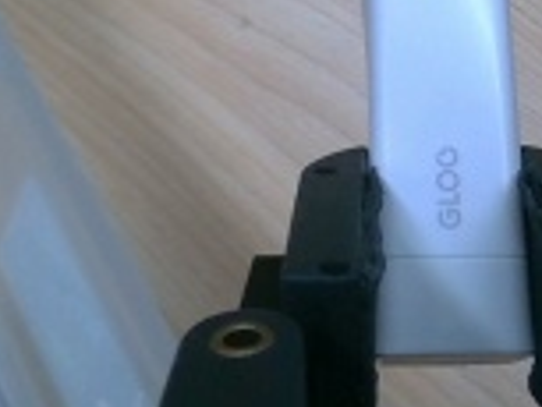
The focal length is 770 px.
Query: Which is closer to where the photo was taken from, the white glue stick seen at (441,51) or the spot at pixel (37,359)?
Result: the white glue stick seen at (441,51)
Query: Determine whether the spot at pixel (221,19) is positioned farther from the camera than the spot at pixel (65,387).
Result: yes
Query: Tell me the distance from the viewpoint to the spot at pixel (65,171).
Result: about 22.6 cm
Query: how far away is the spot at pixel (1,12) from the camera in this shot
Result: about 25.0 cm
